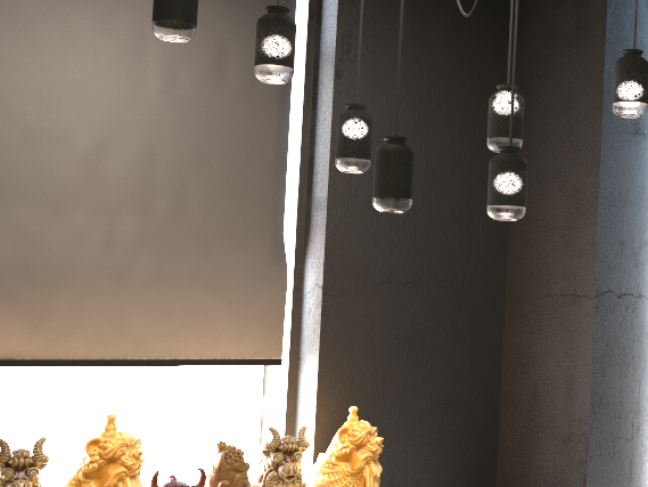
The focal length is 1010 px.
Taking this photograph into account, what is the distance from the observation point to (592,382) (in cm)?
473

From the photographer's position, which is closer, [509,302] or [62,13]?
[62,13]

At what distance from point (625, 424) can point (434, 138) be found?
171cm

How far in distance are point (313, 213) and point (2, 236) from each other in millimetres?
1426

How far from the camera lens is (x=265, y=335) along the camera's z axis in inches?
193

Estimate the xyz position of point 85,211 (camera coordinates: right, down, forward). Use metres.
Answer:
(-1.04, -0.14, 4.51)

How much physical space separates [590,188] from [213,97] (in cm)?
186

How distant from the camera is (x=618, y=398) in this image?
4808 mm

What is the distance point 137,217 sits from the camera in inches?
182

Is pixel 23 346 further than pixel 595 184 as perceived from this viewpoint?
No

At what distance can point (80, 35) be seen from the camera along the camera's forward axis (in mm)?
4500

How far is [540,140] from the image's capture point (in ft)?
16.9

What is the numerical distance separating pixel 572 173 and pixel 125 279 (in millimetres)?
2197

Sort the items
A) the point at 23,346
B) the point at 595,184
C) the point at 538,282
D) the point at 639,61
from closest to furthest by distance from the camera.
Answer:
the point at 639,61 < the point at 23,346 < the point at 595,184 < the point at 538,282

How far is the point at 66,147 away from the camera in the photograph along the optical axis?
14.7 ft

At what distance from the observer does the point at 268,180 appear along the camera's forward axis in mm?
4921

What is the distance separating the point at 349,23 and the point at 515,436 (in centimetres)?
227

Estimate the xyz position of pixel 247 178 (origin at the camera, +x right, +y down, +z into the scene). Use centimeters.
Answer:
(-36, -31, 487)

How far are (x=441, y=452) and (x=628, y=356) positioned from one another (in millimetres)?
1069

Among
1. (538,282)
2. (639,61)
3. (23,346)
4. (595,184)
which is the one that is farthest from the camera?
(538,282)

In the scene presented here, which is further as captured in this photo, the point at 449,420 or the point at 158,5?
the point at 449,420

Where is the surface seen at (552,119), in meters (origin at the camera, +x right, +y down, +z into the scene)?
(1.17, -0.64, 5.08)

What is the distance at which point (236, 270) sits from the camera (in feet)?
15.9
